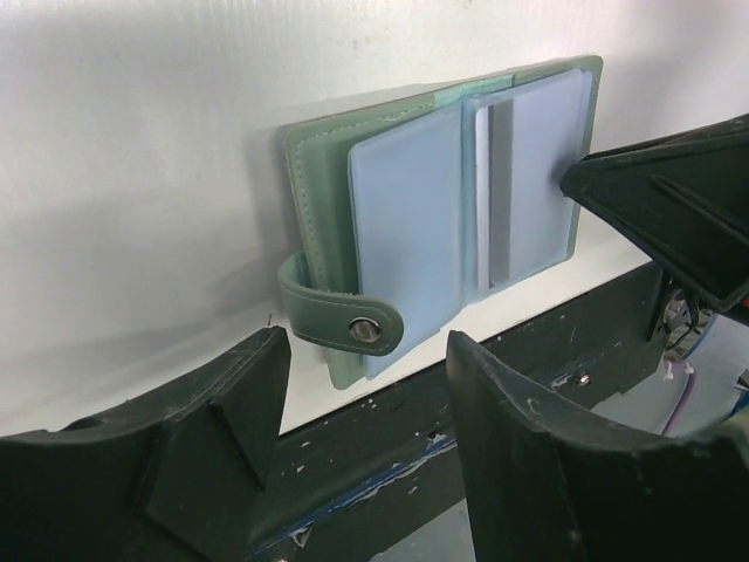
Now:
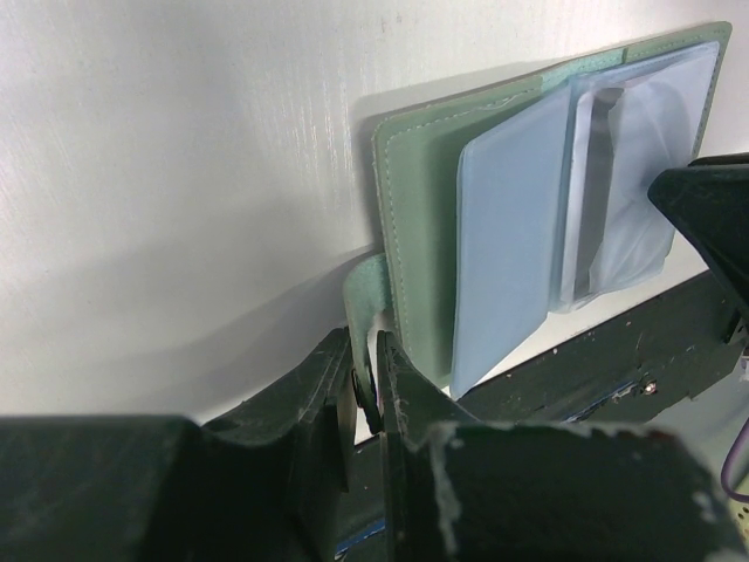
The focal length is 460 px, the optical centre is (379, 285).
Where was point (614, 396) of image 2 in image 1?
[553, 385]
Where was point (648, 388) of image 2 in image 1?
[583, 379]
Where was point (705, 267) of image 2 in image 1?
[625, 269]
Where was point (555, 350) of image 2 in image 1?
[499, 337]
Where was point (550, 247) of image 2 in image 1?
[491, 237]
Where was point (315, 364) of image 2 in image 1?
on the gripper
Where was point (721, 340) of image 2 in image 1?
[644, 338]
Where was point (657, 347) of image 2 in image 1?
[588, 341]
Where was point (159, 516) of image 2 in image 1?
on the gripper
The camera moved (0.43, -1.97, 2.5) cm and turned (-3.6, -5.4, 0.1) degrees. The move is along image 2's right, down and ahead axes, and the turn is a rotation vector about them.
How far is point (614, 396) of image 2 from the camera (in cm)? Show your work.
In image 1: (553, 385)
Lens distortion: small
Corrected for the turn = (553, 385) rotated by (3.6, 5.4, -0.1) degrees = (602, 358)
Shift in y = 358 - 396 = -38 px
Pixels from centre = 358 - 285 = 73 px
Depth = (focal length · move down - pixels from centre · move ahead) / shift = (460 · (-1.97) - 73 · 2.5) / (-38) = (-906.2 - 182.5) / (-38) = -1088.7 / (-38) = 28.7 cm
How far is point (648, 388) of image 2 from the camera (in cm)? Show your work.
In image 1: (583, 379)
Lens distortion: small
Corrected for the turn = (583, 379) rotated by (3.6, 5.4, -0.1) degrees = (635, 353)
Shift in y = 353 - 388 = -35 px
Pixels from centre = 353 - 285 = 68 px
Depth = (focal length · move down - pixels from centre · move ahead) / shift = (460 · (-1.97) - 68 · 2.5) / (-35) = (-906.2 - 170) / (-35) = -1076.2 / (-35) = 30.7 cm
